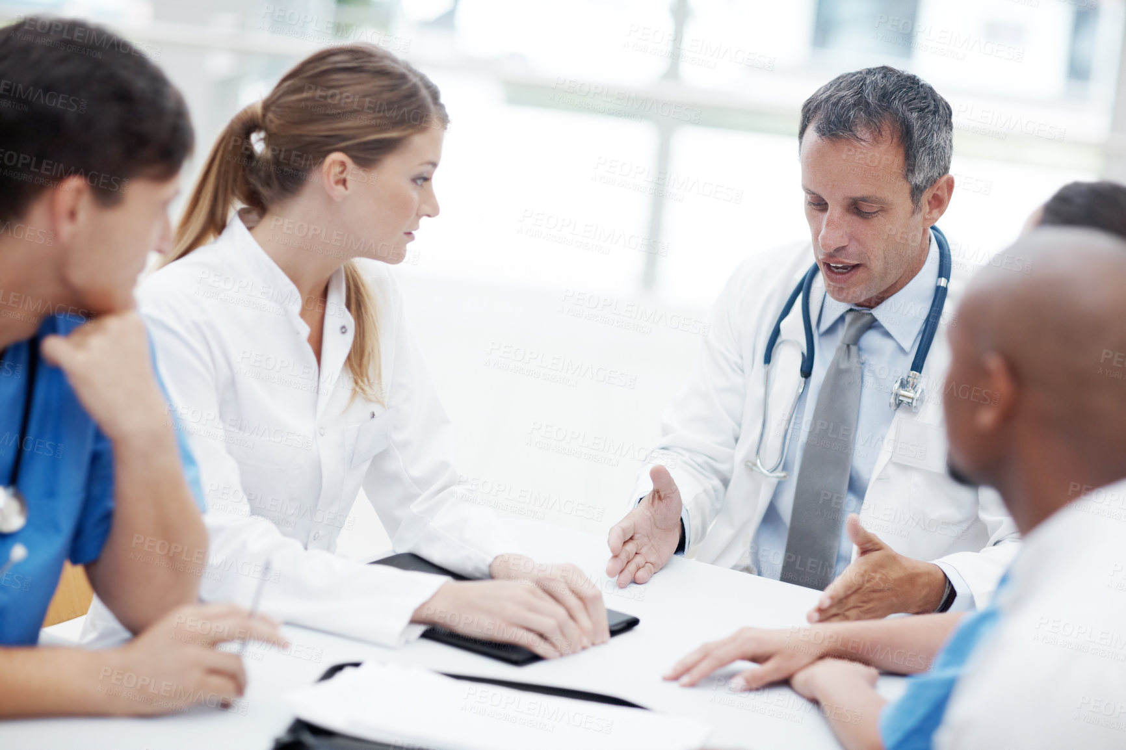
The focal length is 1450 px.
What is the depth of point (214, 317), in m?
1.406
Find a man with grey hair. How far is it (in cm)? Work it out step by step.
Pixel: (832, 387)
Edge pixels: (810, 620), (886, 67)
Size in the image = sqrt((886 - 810)^2 + (620 - 67)^2) = 558 px
Real size: about 64.4 cm
Depth = focal length * real size / size in the image = 1450 * 64.4 / 558 = 167.3 cm
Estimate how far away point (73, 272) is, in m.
1.113
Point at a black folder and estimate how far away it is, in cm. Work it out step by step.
Pixel: (482, 644)
Edge pixels: (372, 563), (635, 626)
Size in the image = sqrt((635 - 372)^2 + (626 - 563)^2) = 270 px
Real size: about 23.4 cm
Depth = focal length * real size / size in the image = 1450 * 23.4 / 270 = 125.7 cm
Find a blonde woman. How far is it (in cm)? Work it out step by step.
Pixel: (331, 374)
Edge pixels: (264, 99), (398, 640)
Size in the image = sqrt((398 - 264)^2 + (640 - 99)^2) = 557 px
Real size: about 57.1 cm
Depth = focal length * real size / size in the image = 1450 * 57.1 / 557 = 148.6 cm
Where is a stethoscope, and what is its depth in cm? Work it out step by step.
Pixel: (902, 387)
Edge pixels: (747, 463), (952, 265)
Size in the image = sqrt((952 - 747)^2 + (463 - 265)^2) = 285 px
Real size: about 32.5 cm
Depth = focal length * real size / size in the image = 1450 * 32.5 / 285 = 165.4 cm
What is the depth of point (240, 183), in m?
1.541
